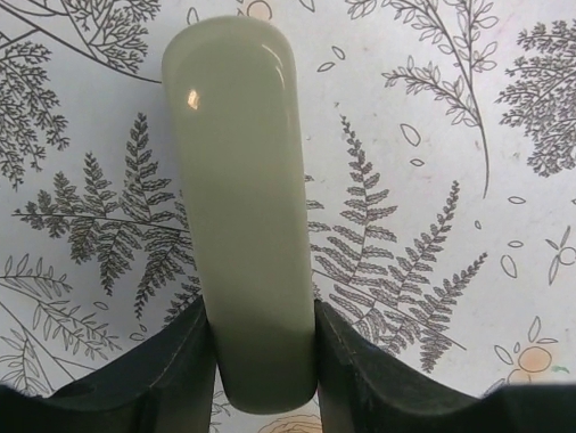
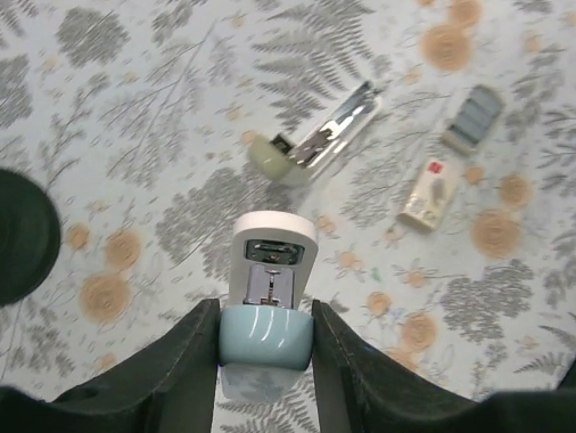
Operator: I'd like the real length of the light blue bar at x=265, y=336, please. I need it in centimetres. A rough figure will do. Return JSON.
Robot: {"answer_cm": 3}
